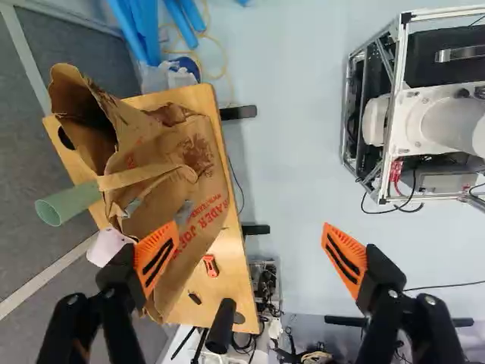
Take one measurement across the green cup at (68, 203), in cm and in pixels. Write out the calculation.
Real span: about 7.9 cm
Edge pixels: (64, 190), (73, 215)
Span in the image = sqrt((73 - 64)^2 + (215 - 190)^2) = 27 px
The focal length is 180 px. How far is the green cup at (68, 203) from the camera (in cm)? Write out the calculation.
Depth = focal length * real span / span in the image = 180 * 7.9 / 27 = 52.7 cm
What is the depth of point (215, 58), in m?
1.036
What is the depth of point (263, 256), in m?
1.590
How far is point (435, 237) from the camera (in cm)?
121.9
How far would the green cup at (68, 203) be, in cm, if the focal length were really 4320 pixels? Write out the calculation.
Depth = focal length * real span / span in the image = 4320 * 7.9 / 27 = 1264.0 cm
